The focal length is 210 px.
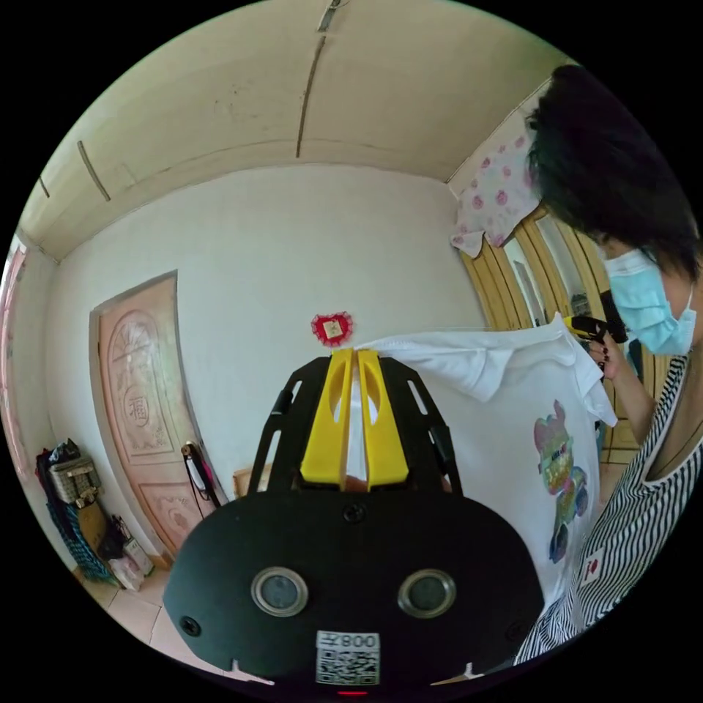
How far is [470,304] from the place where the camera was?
2200mm

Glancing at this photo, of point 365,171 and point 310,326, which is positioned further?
point 365,171

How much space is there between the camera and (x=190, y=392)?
1.340m

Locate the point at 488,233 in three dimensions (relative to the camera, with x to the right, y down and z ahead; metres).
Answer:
(1.626, -1.503, 1.929)

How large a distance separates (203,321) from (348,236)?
1560 millimetres

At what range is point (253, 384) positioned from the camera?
1.478 m

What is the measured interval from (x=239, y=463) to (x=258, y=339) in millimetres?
1013

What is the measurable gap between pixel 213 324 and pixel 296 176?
1.911 m

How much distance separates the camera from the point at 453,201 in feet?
8.088

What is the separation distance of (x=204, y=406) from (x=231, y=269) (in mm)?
1172

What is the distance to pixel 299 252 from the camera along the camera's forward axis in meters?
1.695

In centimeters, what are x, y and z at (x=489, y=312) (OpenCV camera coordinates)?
(166.6, -55.0, 219.5)

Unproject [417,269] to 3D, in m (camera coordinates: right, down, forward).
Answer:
(0.668, -0.937, 2.033)

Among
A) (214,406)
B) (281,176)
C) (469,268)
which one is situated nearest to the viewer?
(214,406)

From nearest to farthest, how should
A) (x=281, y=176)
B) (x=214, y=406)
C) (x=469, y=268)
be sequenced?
(x=214, y=406) → (x=281, y=176) → (x=469, y=268)

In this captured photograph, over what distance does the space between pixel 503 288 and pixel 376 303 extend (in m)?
1.548

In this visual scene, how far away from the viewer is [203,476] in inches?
52.04

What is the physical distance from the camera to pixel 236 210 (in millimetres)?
1563

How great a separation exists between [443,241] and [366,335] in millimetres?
1701

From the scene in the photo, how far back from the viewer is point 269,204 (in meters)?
1.663

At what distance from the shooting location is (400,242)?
6.644 ft

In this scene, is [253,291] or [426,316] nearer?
[253,291]
